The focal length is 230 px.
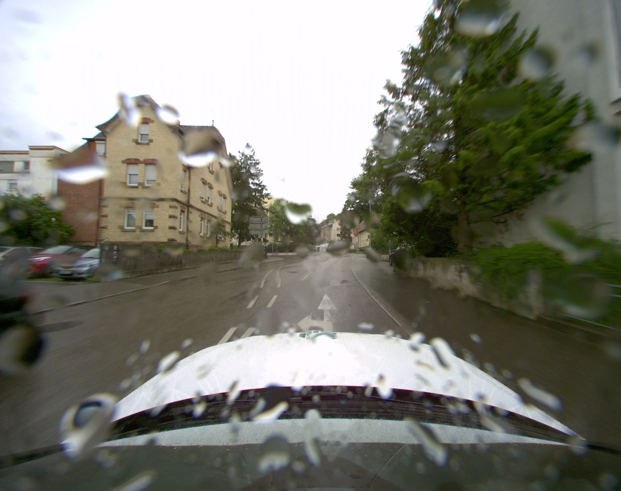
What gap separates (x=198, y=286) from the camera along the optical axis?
371 inches

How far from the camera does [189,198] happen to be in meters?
18.1

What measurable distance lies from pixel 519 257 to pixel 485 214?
13.2ft

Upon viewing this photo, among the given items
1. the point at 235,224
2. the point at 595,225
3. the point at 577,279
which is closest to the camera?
the point at 577,279

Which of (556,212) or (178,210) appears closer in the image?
(556,212)

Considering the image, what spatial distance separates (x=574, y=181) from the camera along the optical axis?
17.3 feet

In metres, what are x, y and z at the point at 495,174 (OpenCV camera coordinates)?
(4.11, -1.56, 5.29)

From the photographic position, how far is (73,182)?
1611cm

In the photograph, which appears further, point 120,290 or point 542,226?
point 120,290

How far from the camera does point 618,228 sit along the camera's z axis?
4456mm

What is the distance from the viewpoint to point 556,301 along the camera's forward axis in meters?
4.21

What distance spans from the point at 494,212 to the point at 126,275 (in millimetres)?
14844

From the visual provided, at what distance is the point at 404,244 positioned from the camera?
1279 cm

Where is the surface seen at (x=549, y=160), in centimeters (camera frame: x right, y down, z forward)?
(527, -185, 522)

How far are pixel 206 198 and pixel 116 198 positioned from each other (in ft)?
20.7

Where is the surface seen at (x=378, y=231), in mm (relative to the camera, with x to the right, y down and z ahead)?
(3385, -678, 12445)

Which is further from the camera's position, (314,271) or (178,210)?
(178,210)

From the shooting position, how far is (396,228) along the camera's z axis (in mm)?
12108

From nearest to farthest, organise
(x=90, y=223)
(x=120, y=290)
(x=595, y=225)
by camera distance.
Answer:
(x=595, y=225) → (x=120, y=290) → (x=90, y=223)

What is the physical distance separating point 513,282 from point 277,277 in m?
9.22

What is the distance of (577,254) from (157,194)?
66.0 feet

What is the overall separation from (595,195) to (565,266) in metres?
2.03

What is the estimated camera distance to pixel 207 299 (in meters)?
7.02
